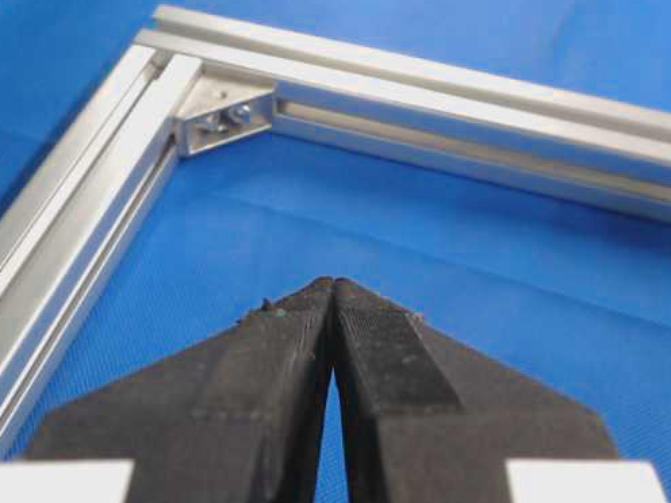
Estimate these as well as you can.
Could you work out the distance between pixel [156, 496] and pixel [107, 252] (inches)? 9.2
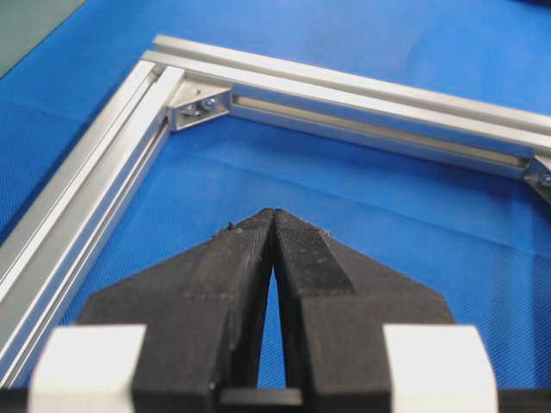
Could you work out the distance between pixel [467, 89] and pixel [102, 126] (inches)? 9.7
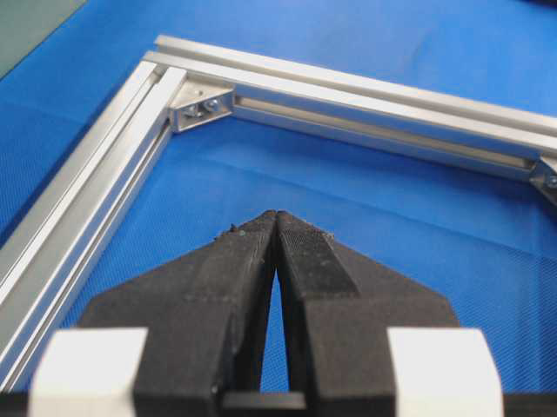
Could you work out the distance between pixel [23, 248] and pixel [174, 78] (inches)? 5.4
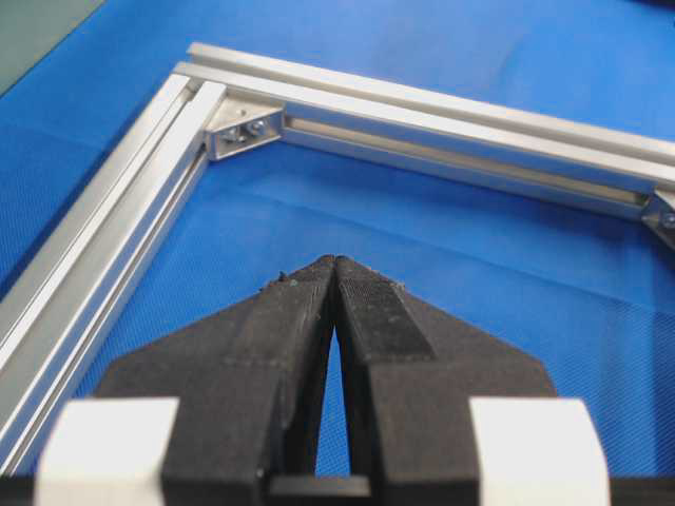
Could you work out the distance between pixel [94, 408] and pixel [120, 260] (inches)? 8.2
